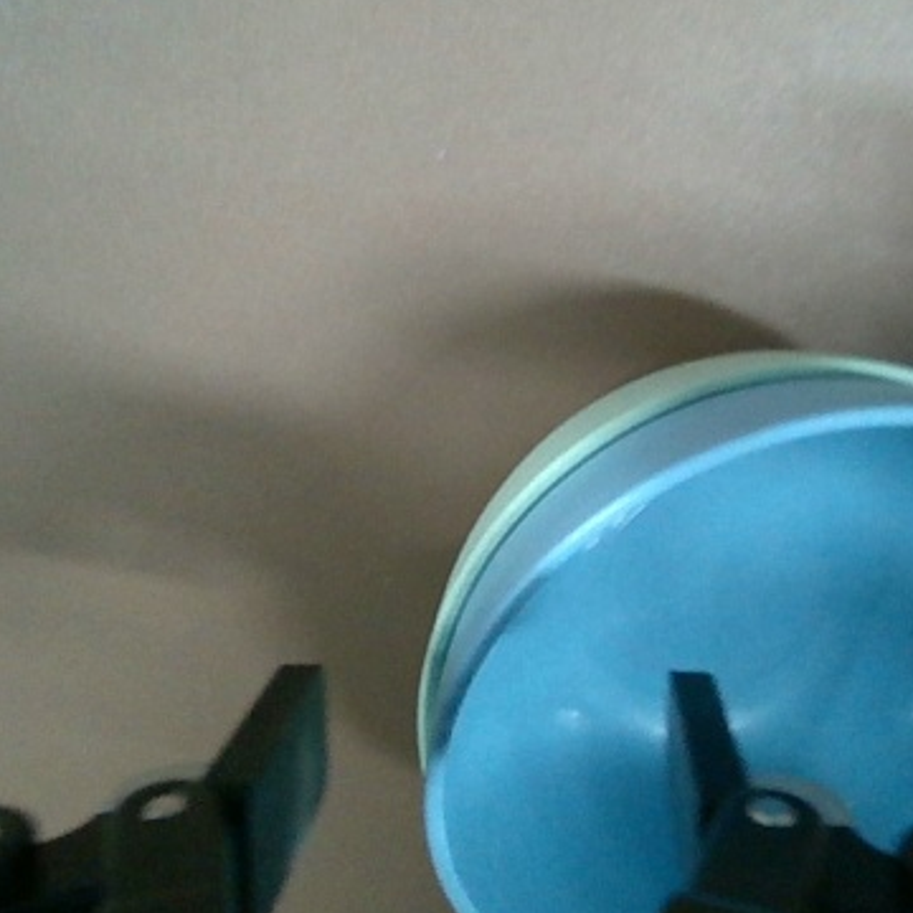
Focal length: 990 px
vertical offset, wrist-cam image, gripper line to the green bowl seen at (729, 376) Target offset 6.3 cm up.
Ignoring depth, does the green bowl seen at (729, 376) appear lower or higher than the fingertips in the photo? In the photo, the green bowl seen at (729, 376) appears higher than the fingertips.
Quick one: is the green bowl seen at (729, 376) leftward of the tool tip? no
